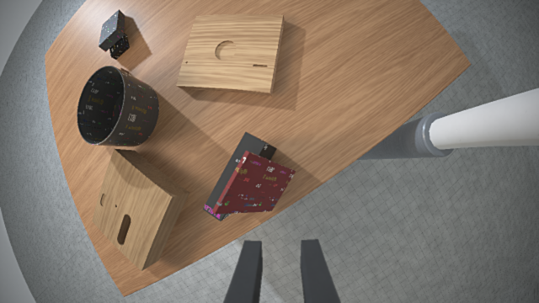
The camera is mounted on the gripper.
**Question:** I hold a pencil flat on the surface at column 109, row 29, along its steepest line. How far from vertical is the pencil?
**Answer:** 77°

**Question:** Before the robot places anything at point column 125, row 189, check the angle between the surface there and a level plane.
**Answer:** 0°

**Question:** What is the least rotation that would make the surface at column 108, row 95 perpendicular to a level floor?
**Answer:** 2°

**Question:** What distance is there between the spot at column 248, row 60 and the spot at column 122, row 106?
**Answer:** 25 cm

